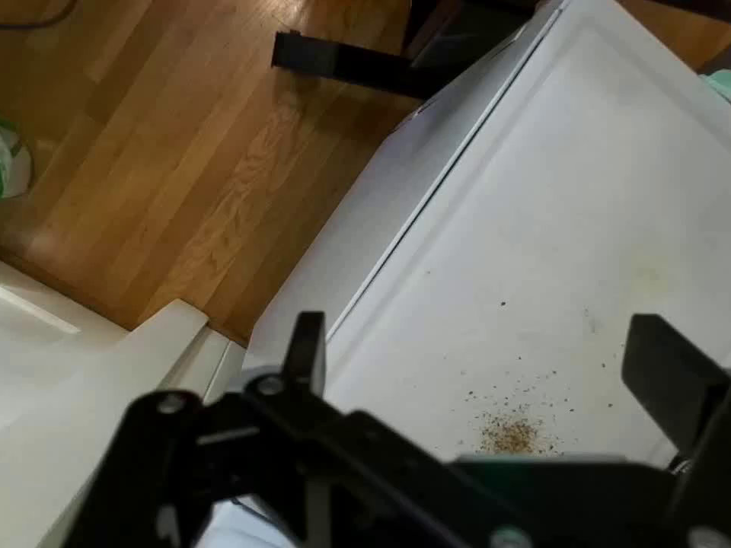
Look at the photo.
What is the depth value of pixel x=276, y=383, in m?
It's about 0.117 metres away.
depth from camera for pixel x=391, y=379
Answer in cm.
40.3 centimetres from the camera.
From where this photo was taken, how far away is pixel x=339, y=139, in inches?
Roughly 53.6 inches.
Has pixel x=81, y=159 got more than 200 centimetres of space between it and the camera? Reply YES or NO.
NO
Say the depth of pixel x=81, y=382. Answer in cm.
The depth is 64.9 centimetres.
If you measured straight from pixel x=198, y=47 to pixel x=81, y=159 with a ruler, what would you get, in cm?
The distance is about 37.5 centimetres.
